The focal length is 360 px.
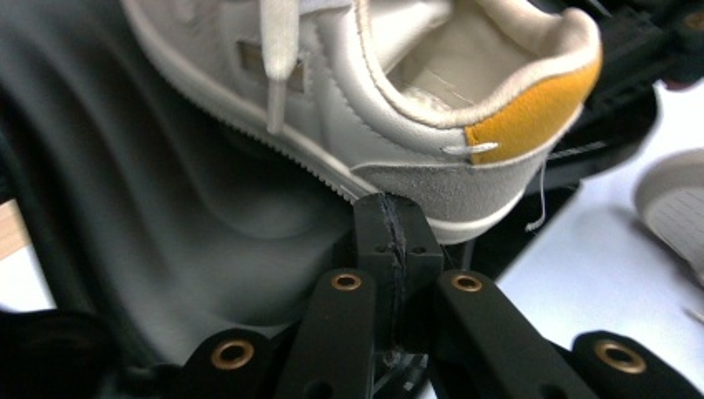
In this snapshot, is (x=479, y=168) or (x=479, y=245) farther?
(x=479, y=245)

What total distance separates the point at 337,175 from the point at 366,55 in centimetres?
3.4

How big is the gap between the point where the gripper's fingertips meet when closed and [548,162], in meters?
0.090

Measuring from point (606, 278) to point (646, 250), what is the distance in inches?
1.47

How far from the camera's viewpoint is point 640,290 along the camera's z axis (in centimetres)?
22.2

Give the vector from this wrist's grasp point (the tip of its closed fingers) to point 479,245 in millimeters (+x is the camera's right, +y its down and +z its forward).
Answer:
(74, 22, 124)

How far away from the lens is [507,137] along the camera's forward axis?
9.9 centimetres

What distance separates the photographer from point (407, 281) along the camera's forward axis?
7.8cm

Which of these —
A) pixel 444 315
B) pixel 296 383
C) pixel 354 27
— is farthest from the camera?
pixel 354 27

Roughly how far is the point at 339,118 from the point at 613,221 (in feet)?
0.789

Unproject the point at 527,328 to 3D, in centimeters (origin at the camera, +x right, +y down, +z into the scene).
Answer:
(2.9, 2.1, 5.9)

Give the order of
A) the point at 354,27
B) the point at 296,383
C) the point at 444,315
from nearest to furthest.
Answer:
the point at 296,383, the point at 444,315, the point at 354,27

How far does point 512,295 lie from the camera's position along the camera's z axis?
0.750ft

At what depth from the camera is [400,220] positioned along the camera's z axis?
91 millimetres

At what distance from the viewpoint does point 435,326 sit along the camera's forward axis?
7.2 cm

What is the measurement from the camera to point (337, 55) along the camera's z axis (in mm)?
97

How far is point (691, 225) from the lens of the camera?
20.5cm

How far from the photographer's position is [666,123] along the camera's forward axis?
0.306 meters

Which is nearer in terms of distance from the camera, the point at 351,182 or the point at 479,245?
the point at 351,182

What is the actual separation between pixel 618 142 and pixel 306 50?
0.488ft

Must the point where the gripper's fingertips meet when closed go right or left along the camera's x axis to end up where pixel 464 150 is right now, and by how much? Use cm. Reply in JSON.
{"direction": "right", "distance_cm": 2.2}

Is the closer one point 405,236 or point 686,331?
point 405,236

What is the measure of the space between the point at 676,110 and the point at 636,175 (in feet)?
0.317

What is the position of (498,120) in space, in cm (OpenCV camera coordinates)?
(3.9, -2.1, 9.6)

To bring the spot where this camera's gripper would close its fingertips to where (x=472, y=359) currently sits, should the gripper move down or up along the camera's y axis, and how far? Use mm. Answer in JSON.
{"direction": "down", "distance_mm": 18}

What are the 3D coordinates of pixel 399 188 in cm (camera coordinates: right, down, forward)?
(1.3, -0.3, 10.0)

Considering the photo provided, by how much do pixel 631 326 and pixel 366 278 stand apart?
0.221 meters
